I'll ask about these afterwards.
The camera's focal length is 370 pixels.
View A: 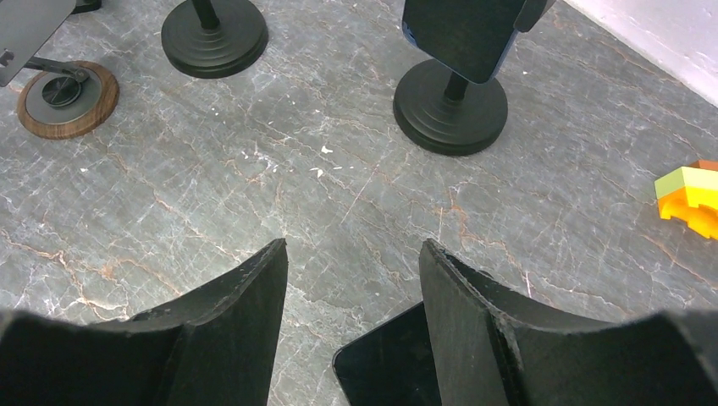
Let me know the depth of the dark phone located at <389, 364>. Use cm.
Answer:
27.6 centimeters
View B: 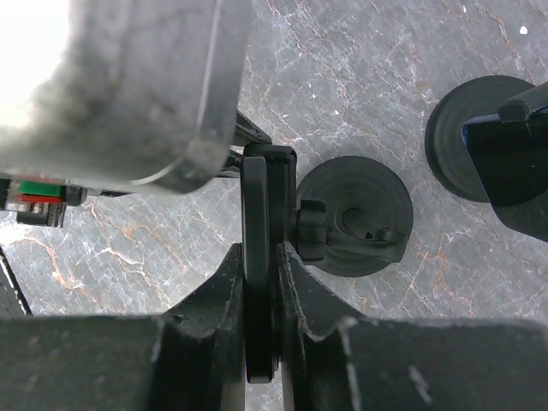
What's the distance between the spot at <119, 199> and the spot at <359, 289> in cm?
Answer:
25.3 centimeters
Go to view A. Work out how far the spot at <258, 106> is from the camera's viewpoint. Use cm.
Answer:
37.0 centimeters
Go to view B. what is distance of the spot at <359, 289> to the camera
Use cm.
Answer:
35.6 centimeters
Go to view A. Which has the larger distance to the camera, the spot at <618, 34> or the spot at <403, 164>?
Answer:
the spot at <618, 34>
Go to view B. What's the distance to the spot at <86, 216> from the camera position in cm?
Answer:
37.2 centimeters
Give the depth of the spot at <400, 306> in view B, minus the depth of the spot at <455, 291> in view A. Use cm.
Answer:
25.9 centimeters
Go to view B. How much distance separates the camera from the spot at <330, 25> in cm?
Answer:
34.4 centimeters
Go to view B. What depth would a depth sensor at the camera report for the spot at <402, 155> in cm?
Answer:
34.6 centimeters
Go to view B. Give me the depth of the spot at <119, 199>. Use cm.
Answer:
36.9 centimeters
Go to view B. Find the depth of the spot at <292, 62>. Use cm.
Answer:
34.8 centimeters
